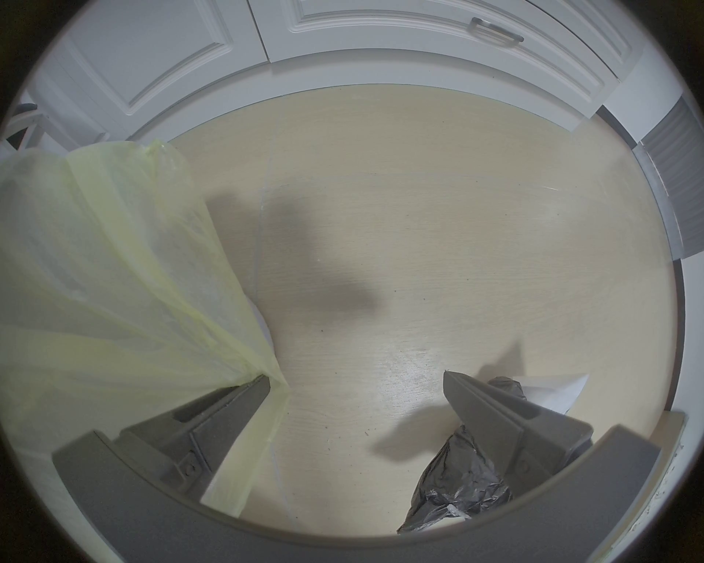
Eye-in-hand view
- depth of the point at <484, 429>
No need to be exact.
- 0.05 m
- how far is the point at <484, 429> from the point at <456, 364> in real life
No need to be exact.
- 0.15 m
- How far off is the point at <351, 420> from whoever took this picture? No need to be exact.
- 0.18 m
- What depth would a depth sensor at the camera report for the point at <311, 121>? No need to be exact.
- 0.26 m
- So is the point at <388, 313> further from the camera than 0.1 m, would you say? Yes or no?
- yes
